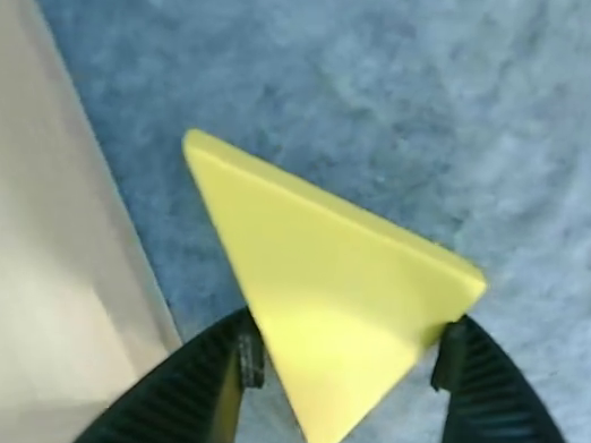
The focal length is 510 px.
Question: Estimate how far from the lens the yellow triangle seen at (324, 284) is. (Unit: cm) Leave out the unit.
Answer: 10.6

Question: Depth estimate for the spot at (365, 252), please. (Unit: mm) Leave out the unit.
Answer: 102

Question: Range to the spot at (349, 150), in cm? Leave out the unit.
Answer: 9.9

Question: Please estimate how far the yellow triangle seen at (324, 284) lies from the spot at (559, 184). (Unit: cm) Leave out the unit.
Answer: 5.1

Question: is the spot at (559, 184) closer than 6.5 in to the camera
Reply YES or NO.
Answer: YES

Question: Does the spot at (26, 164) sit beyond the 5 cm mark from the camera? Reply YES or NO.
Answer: YES

